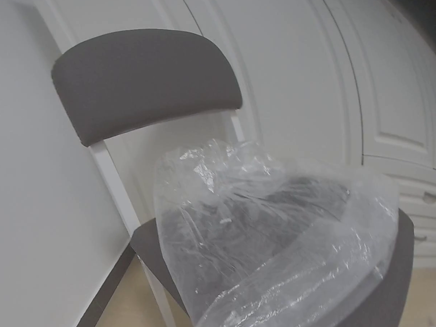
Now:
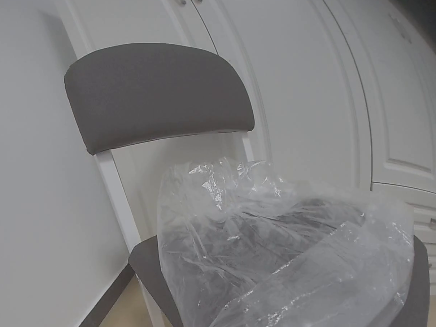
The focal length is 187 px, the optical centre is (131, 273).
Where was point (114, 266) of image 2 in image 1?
[116, 248]
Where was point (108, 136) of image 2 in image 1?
[100, 126]
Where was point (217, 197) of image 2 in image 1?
[208, 181]
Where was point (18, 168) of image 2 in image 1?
[12, 163]
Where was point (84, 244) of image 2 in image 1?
[84, 230]
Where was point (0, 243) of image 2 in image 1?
[4, 238]
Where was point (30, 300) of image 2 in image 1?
[38, 289]
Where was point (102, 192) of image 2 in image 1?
[97, 177]
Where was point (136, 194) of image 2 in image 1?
[131, 177]
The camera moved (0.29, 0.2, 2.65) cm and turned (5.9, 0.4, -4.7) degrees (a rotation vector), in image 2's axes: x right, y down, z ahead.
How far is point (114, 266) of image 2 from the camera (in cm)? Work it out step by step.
In image 1: (116, 248)
Lens distortion: small
Without the rotation = (116, 248) rotated by (-5.9, -0.4, 4.7) degrees = (116, 266)
Shift in x = 116 - 114 = 2 px, too small to triangulate
Depth by eye: about 94.3 cm
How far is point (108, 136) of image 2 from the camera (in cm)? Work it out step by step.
In image 1: (100, 126)
Lens distortion: too large to triangulate
Depth by eye: about 25.1 cm
